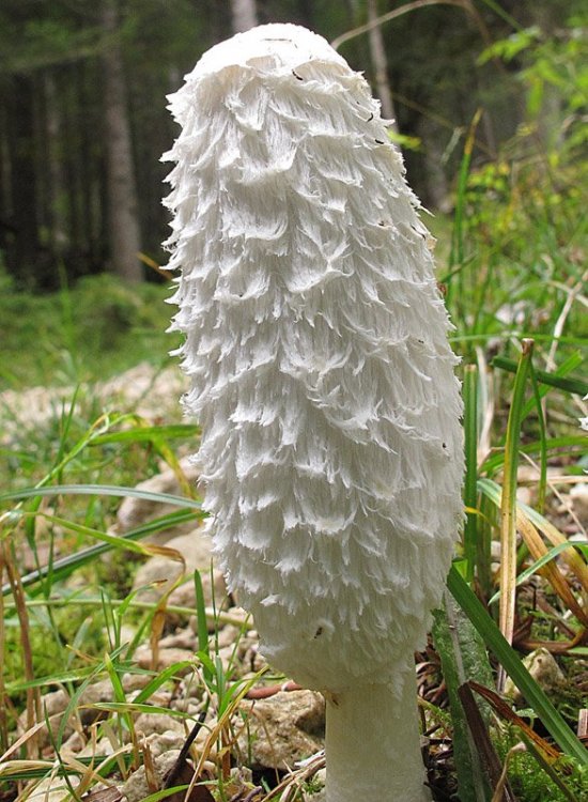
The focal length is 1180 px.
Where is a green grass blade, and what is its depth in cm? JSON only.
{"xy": [511, 497], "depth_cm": 29.0}
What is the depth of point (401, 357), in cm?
24.4
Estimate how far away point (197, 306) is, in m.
0.25
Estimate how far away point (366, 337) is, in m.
0.24
